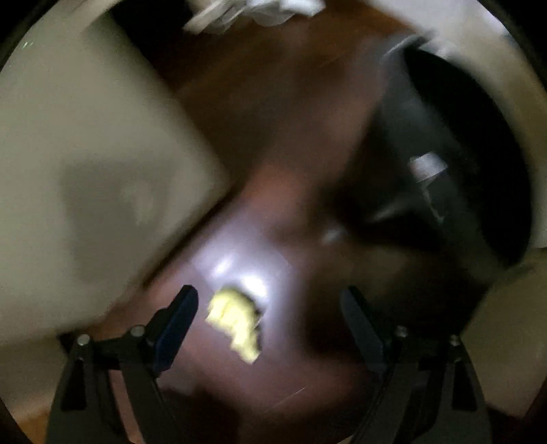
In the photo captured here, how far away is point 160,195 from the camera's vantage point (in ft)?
0.591

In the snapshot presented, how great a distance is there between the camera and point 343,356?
0.975 ft

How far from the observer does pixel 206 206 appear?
0.322m

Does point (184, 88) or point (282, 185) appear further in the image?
point (184, 88)

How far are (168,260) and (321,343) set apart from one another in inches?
11.75

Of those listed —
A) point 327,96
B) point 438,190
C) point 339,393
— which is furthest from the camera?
point 327,96

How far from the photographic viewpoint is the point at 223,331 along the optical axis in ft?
1.047

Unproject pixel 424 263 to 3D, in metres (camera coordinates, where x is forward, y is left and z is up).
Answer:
(0.299, -0.285, -0.057)

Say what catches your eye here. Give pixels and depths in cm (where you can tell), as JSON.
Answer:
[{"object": "bin", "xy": [444, 177]}, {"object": "crumpled yellow scrap", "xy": [236, 319], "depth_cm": 27.6}, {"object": "beige cabinet panel", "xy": [85, 177]}]

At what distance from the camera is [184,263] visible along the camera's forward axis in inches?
13.16

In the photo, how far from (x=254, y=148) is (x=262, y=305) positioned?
26.5cm

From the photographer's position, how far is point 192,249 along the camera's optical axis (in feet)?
1.099

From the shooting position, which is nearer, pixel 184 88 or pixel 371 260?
pixel 371 260

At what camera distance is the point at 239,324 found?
0.901 feet

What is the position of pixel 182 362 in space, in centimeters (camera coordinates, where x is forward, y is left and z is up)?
(31.8, 16.3, -24.9)

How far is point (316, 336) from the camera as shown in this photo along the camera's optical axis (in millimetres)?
306

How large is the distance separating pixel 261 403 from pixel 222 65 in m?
0.734

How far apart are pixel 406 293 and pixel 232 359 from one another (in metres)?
0.327
